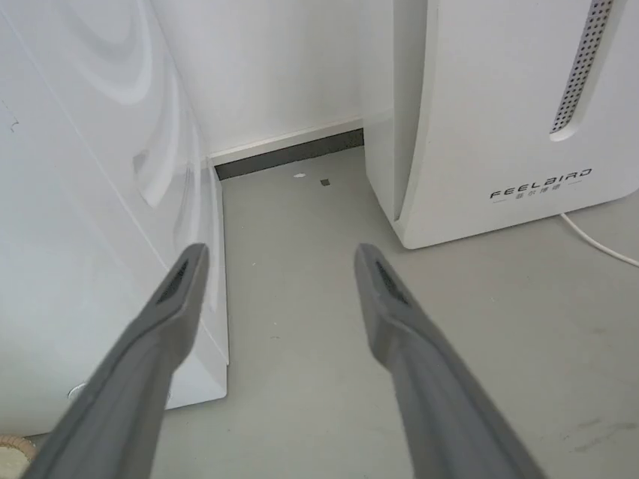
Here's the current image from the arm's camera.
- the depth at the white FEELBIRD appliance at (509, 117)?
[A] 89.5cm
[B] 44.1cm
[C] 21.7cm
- B
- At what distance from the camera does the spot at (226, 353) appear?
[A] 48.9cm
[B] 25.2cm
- A
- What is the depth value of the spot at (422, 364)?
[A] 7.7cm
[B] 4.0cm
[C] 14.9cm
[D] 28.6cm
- A
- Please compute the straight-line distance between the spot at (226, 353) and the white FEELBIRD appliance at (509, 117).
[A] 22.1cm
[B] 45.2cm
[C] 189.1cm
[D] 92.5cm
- B
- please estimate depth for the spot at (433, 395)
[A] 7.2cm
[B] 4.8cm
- A
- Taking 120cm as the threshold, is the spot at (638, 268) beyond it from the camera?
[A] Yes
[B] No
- B
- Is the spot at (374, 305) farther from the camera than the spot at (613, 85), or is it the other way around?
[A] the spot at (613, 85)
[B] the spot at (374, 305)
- A
